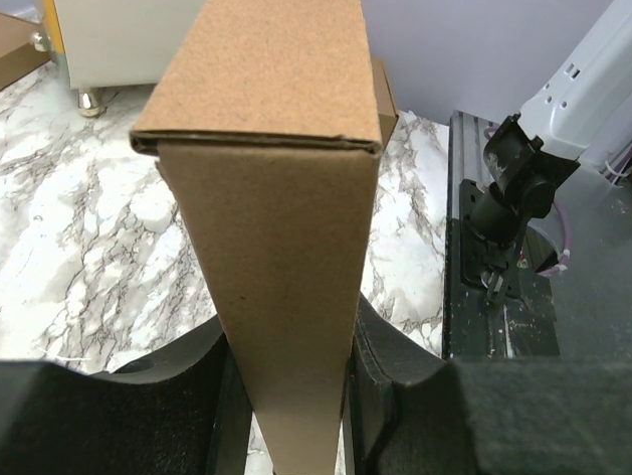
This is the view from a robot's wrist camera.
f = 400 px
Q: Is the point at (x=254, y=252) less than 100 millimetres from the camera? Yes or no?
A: yes
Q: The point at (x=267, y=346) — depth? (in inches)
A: The camera is 3.6 inches from the point at (x=267, y=346).
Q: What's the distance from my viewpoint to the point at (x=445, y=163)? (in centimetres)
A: 61.2 centimetres.
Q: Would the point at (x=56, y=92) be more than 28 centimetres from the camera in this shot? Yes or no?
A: yes
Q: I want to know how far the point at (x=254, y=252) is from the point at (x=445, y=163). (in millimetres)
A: The distance is about 598 millimetres.
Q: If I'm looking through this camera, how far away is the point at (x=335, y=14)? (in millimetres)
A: That's 75 millimetres.
